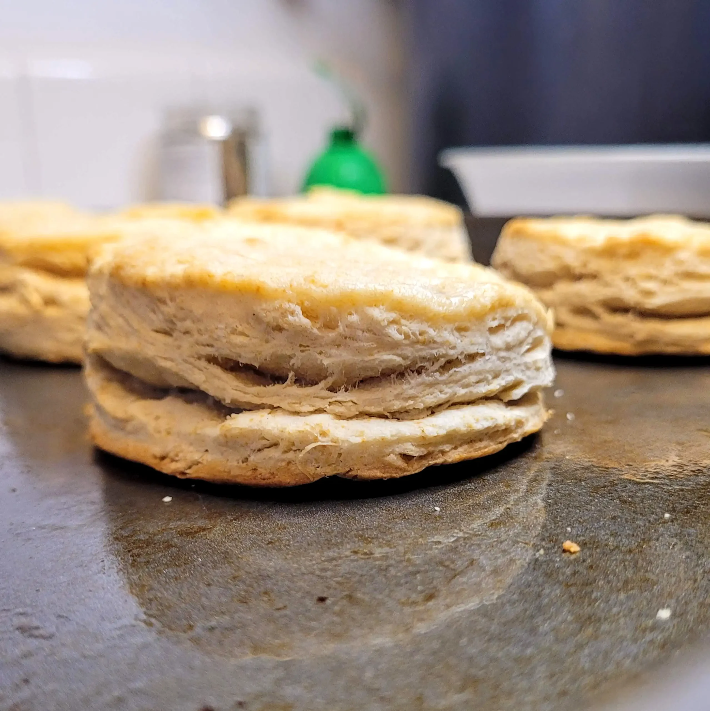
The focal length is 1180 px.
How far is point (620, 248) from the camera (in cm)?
59.6
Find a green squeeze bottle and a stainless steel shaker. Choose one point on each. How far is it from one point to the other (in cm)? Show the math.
Green squeeze bottle: pixel (345, 151), depth ≈ 91.7 cm
Stainless steel shaker: pixel (212, 155), depth ≈ 83.6 cm
Gap in the image plane ≈ 9.5 cm
Depth gap = 91.7 - 83.6 = 8.1 cm
Distance = √(gap in the image plane² + depth gap²) = √(9.5² + 8.1²) = 12.5 cm
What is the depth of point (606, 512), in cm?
45.1
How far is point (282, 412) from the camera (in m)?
0.462
